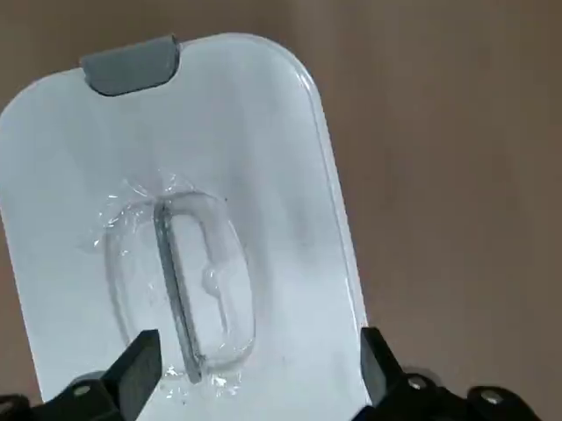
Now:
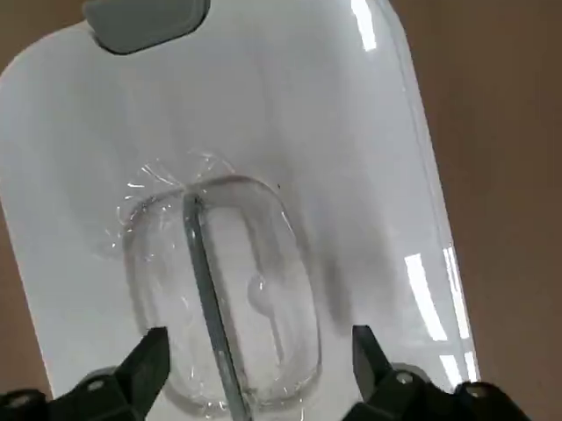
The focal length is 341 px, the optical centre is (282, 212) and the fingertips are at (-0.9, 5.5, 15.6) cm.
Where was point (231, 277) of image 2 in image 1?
[188, 266]
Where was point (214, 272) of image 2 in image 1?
[176, 263]
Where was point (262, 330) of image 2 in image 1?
[211, 307]
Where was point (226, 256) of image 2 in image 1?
[186, 251]
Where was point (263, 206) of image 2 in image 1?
[214, 214]
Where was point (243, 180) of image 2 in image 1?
[199, 194]
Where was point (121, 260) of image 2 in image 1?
[101, 253]
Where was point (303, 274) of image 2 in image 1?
[243, 266]
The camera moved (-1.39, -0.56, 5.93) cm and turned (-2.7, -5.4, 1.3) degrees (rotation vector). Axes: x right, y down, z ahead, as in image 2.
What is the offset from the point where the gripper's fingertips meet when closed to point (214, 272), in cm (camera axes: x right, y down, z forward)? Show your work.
Same point in image 1: (176, 263)
Lens distortion: small
Corrected for the turn = (176, 263) rotated by (2.7, 5.4, -1.3) degrees = (212, 248)
Shift in y = 248 - 272 = -24 px
Pixels from centre = 248 - 212 = 36 px
Depth = (focal length * move down - pixels from centre * move ahead) / shift = (341 * (-0.56) - 36 * 5.93) / (-24) = (-190.96 - 213.48) / (-24) = -404.44 / (-24) = 16.9 cm
Right of the camera = (x - centre x) * depth / focal length = (214 - 282) * 16.9 / 341 = -3.4 cm
Down from the camera = (y - centre y) * depth / focal length = (272 - 212) * 16.9 / 341 = 3.0 cm
Offset = (right, down, depth) - fingertips = (-3.4, 3.0, 16.9) - (-0.9, 5.5, 15.6) = (-2.5, -2.5, 1.3) cm
Would the fingertips close on that exact spot? no
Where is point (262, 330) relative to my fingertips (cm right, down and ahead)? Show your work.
Same point in image 1: (211, 307)
Lens distortion: small
Corrected for the turn = (211, 307) rotated by (2.7, 5.4, -1.3) degrees = (247, 290)
Shift in y = 290 - 330 = -40 px
Pixels from centre = 290 - 212 = 78 px
Depth = (focal length * move down - pixels from centre * move ahead) / shift = (341 * (-0.56) - 78 * 5.93) / (-40) = (-190.96 - 462.54) / (-40) = -653.5 / (-40) = 16.3 cm
Right of the camera = (x - centre x) * depth / focal length = (262 - 282) * 16.3 / 341 = -1.0 cm
Down from the camera = (y - centre y) * depth / focal length = (330 - 212) * 16.3 / 341 = 5.6 cm
Offset = (right, down, depth) - fingertips = (-1.0, 5.6, 16.3) - (-0.9, 5.5, 15.6) = (-0.1, 0.1, 0.7) cm
Would the fingertips close on that exact spot? maybe
